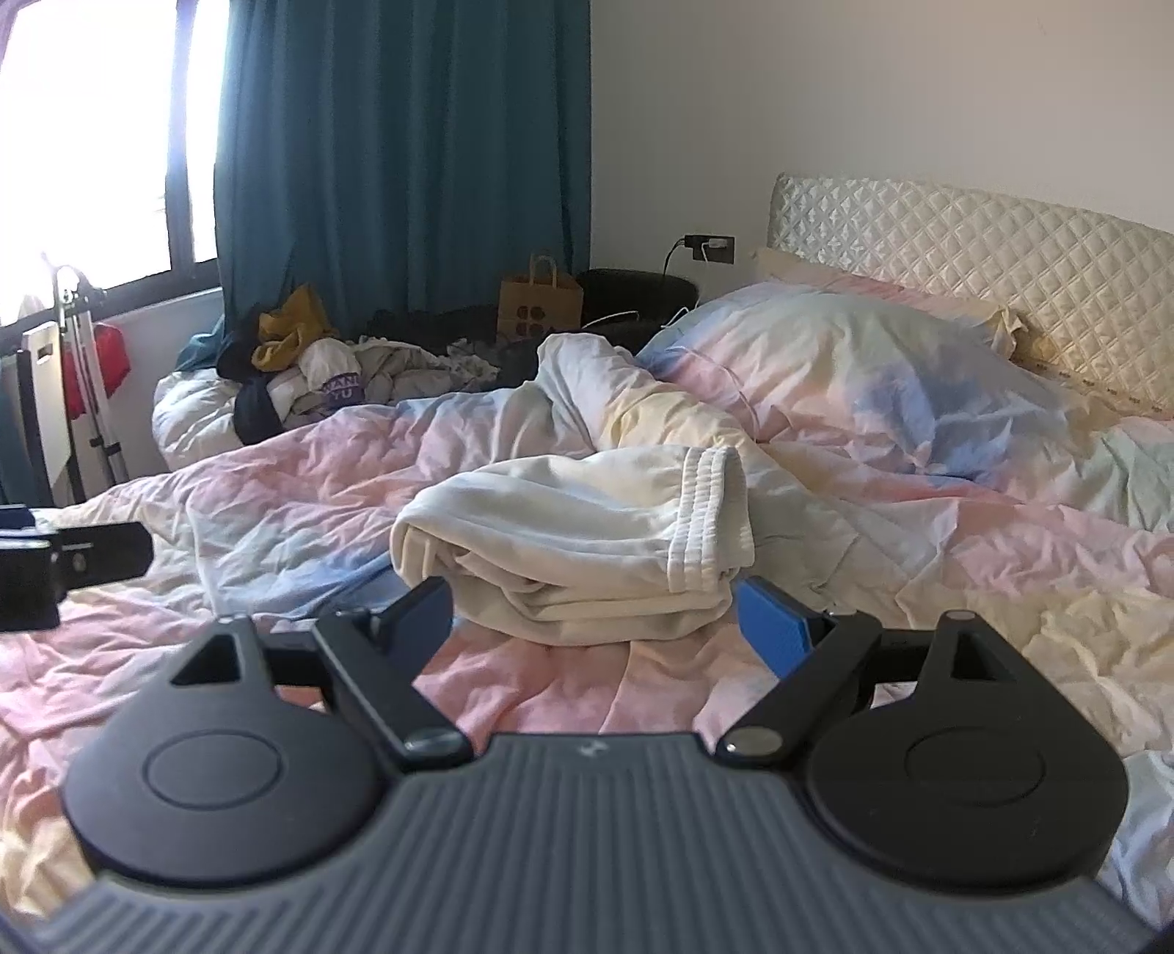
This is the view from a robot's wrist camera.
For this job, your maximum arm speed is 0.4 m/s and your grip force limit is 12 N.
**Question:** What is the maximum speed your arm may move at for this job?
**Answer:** My arm may move at up to 0.4 m/s.

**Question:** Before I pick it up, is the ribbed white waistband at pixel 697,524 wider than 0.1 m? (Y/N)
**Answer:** N.

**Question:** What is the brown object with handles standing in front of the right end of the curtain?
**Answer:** A paper bag

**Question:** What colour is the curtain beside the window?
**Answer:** Teal blue

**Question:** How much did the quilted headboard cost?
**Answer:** Can't tell from the photo

